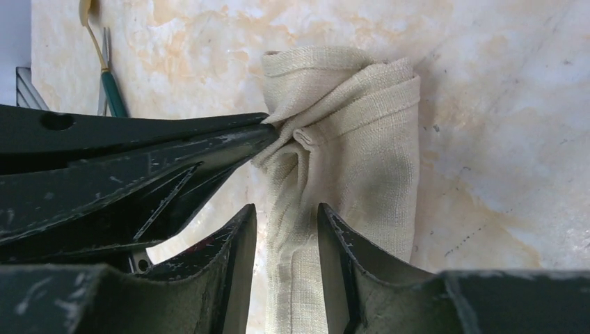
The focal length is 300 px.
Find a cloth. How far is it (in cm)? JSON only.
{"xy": [341, 160], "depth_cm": 14.3}
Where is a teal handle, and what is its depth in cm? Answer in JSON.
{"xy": [109, 83], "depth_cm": 30.6}
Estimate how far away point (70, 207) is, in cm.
9.3
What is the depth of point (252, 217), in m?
0.126
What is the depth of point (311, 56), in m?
0.122
